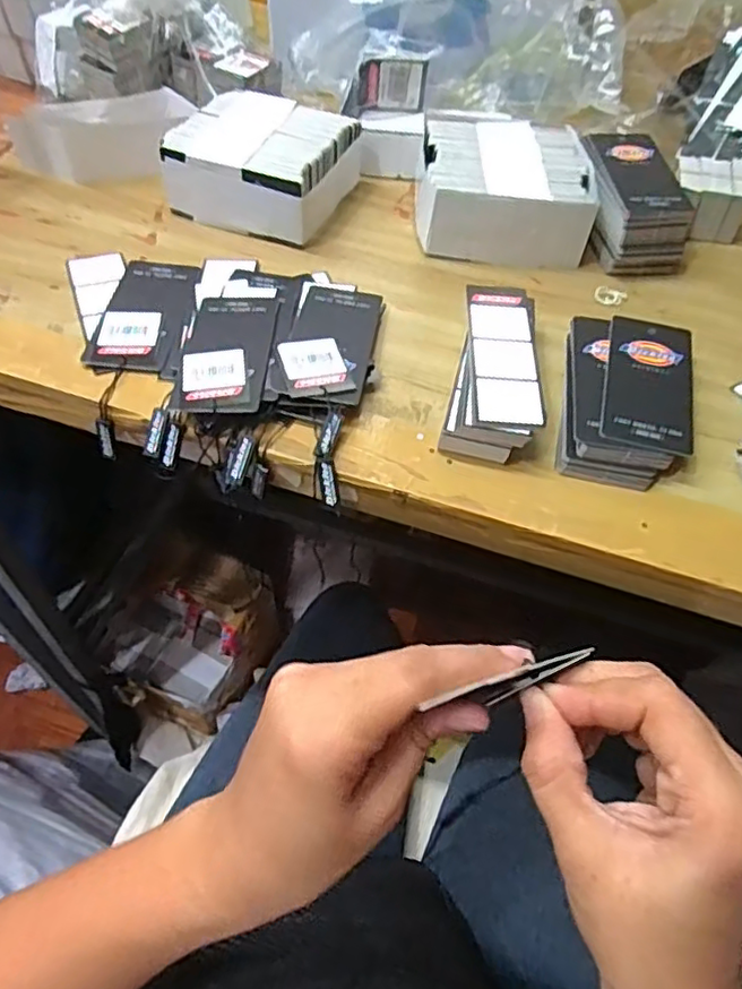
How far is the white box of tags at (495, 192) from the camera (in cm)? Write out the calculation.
Endpoints: (414, 192), (597, 192)
Real size ≈ 13.5 cm
Size in pixels = 597 − 414 = 183 px
Focal length ≈ 680 px
Distance = focal length × real size ÷ size in pixels = 680 × 13.5 ÷ 183 = 50.2 cm
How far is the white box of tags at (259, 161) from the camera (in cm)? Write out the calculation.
Endpoints: (160, 169), (360, 169)
Real size ≈ 14.8 cm
Size in pixels = 360 − 160 = 200 px
Distance = focal length × real size ÷ size in pixels = 680 × 14.8 ÷ 200 = 50.3 cm
